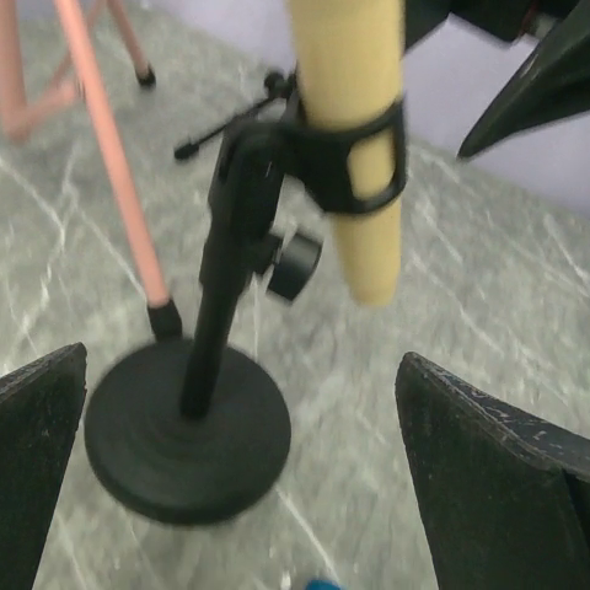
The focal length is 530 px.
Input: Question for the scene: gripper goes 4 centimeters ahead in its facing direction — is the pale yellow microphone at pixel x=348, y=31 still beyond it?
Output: yes
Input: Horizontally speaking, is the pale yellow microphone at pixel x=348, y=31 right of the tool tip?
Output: yes
